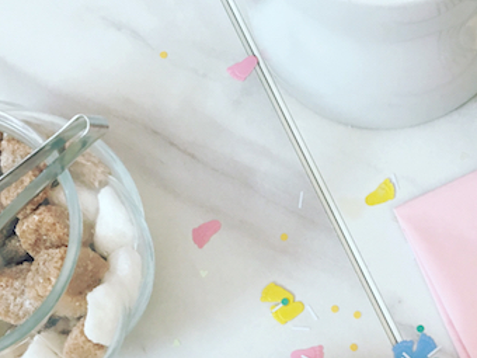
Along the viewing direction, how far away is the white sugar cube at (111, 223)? approx. 390 mm
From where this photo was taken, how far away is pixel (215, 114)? approx. 424 mm
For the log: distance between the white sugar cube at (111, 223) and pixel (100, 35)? approx. 82 mm
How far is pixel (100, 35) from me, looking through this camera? approx. 429 mm
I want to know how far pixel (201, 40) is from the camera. approx. 427 mm
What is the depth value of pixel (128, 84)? approx. 427 mm
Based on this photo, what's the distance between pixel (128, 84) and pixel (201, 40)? approx. 32 mm
